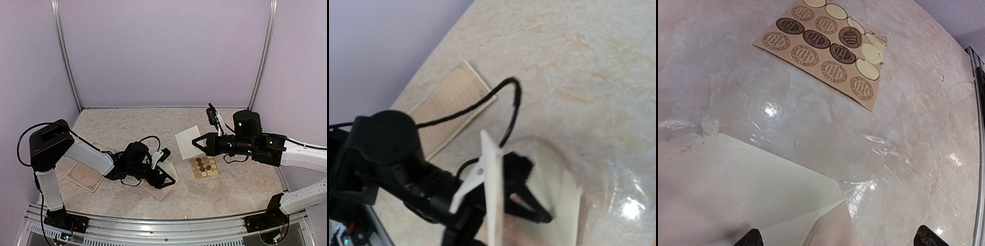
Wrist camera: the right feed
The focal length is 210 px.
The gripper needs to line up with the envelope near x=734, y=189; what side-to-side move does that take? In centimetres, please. left: 5.7 centimetres
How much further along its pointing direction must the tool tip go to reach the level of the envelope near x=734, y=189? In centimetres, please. 1.9 centimetres
